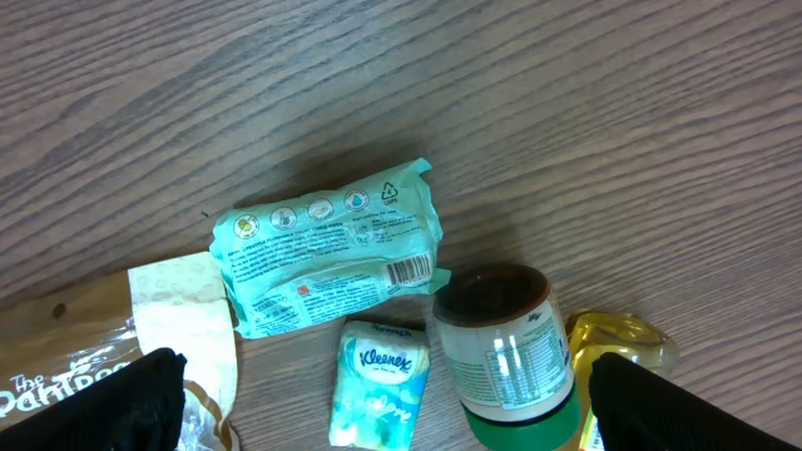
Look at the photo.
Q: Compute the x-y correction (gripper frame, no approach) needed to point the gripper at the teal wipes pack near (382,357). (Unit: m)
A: 0.009 to the left; 0.094 down
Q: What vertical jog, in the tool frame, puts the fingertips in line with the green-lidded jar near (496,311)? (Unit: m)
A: 0.052 down
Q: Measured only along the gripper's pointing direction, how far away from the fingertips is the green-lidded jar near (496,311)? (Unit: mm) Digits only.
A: 93
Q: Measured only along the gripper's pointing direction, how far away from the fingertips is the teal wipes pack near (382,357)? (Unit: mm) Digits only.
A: 107
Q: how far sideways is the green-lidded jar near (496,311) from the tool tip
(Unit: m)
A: 0.049 to the right
